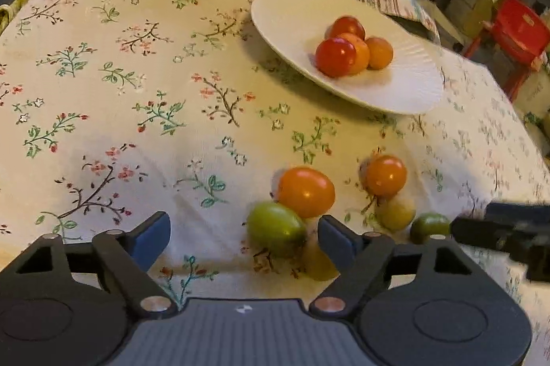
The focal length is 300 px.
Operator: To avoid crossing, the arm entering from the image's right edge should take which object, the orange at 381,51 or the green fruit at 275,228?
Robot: The orange
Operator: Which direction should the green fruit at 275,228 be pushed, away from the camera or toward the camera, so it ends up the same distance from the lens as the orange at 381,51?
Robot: Away from the camera
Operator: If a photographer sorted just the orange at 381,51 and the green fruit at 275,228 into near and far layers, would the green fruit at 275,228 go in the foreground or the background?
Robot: The foreground
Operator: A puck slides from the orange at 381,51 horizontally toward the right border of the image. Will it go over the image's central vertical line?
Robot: No
